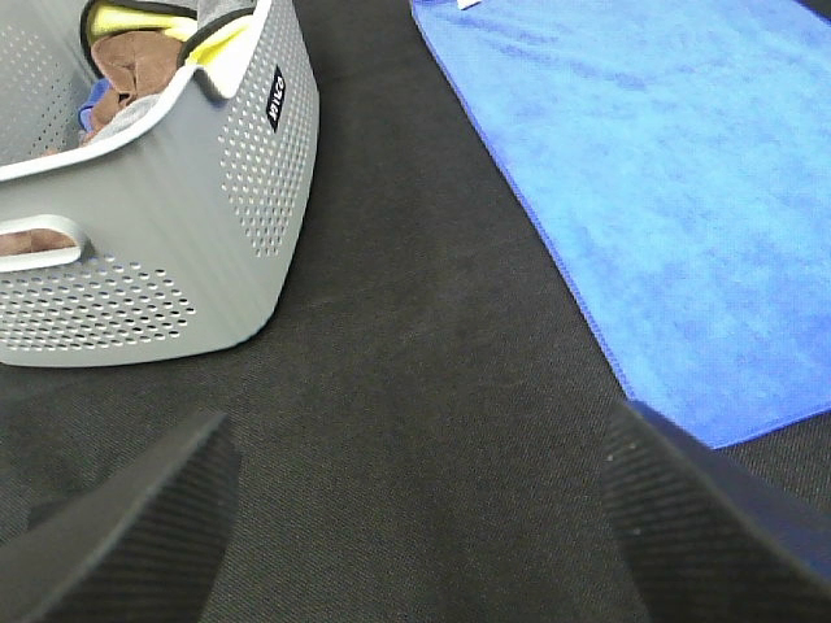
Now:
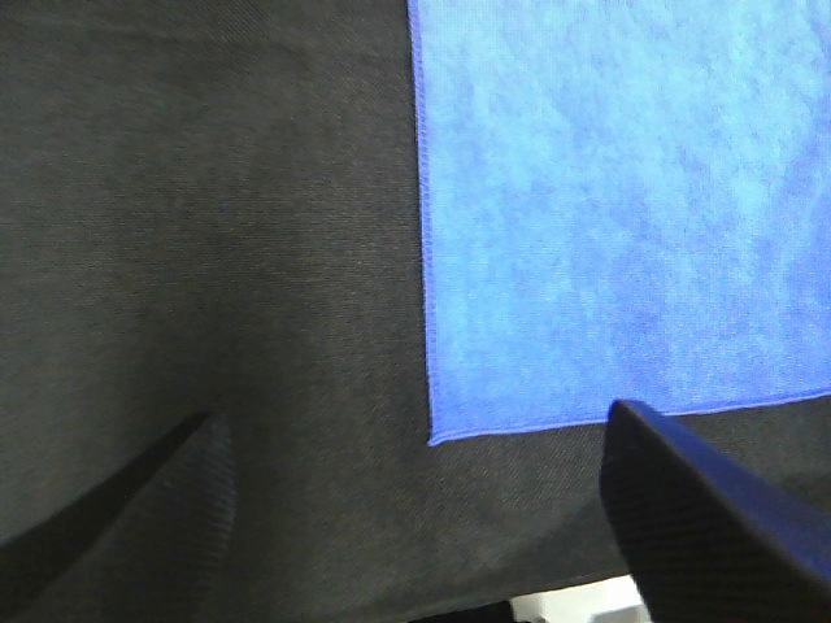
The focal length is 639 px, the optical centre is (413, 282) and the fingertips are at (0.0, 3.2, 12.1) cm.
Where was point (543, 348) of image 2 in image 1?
[734, 371]
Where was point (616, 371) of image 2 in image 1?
[815, 368]
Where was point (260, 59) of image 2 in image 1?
[442, 271]
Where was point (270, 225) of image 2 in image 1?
[480, 357]
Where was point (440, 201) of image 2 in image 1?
[595, 302]
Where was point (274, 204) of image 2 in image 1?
[478, 344]
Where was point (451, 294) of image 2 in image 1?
[631, 357]
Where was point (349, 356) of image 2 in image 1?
[569, 424]
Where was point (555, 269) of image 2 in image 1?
[713, 313]
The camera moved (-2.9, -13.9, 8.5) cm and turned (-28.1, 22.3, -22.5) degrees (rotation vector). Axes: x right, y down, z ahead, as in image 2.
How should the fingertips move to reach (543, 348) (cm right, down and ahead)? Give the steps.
Same point in image 1: (734, 371)
Lens distortion: small
With the camera's turn undone = (734, 371) rotated by (28.1, -22.3, 22.5) degrees = (474, 122)
Parallax in y = 122 - 348 = -226 px
Pixels from centre = 122 - 282 = -160 px
Depth = (focal length × move down - pixels from centre × move ahead) / parallax = (639 × (-13.9) - (-160) × 8.5) / (-226) = (-8882.1 - (-1360)) / (-226) = -7522.1 / (-226) = 33.3 cm
Right of the camera = (x - centre x) × depth / focal length = (543 - 413) × 33.3 / 639 = 6.8 cm
Down from the camera = (y - centre y) × depth / focal length = (348 - 282) × 33.3 / 639 = 3.4 cm
Offset = (right, down, depth) - fingertips = (6.8, 3.4, 33.3) - (0.0, 3.2, 12.1) = (6.8, 0.2, 21.2) cm
Between the fingers? no
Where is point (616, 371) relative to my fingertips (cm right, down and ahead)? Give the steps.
Same point in image 1: (815, 368)
Lens distortion: small
With the camera's turn undone = (815, 368) rotated by (28.1, -22.3, 22.5) degrees = (533, 146)
Parallax in y = 146 - 371 = -225 px
Pixels from centre = 146 - 282 = -136 px
Depth = (focal length × move down - pixels from centre × move ahead) / parallax = (639 × (-13.9) - (-136) × 8.5) / (-225) = (-8882.1 - (-1156)) / (-225) = -7726.1 / (-225) = 34.3 cm
Right of the camera = (x - centre x) × depth / focal length = (616 - 413) × 34.3 / 639 = 10.9 cm
Down from the camera = (y - centre y) × depth / focal length = (371 - 282) × 34.3 / 639 = 4.8 cm
Offset = (right, down, depth) - fingertips = (10.9, 4.8, 34.3) - (0.0, 3.2, 12.1) = (10.9, 1.6, 22.2) cm
Between the fingers? no
